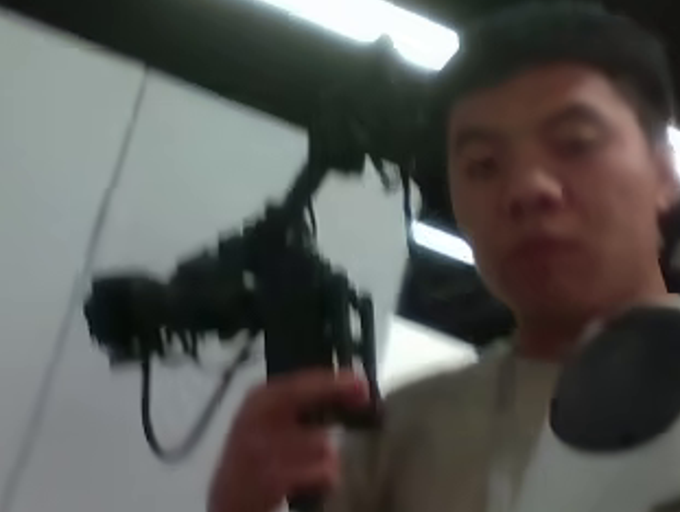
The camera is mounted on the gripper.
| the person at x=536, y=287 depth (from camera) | 928 millimeters |
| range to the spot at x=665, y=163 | 961 millimeters |
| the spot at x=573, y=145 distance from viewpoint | 918 millimeters |
